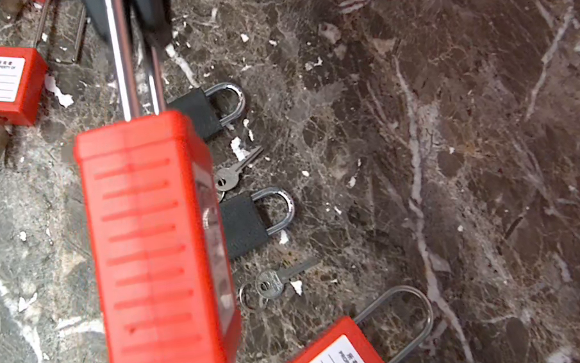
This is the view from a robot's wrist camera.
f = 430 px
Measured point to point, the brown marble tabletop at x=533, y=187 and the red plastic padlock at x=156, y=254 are 28 cm apart.
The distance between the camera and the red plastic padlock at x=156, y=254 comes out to 7 cm.
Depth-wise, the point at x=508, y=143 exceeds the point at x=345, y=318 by 6 cm.
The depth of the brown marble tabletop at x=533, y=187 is 29 cm.
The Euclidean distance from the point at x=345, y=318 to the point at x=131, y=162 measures 19 cm.
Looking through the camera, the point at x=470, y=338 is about 27 cm away.
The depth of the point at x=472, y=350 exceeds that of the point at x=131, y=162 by 19 cm.
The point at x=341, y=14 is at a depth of 32 cm.
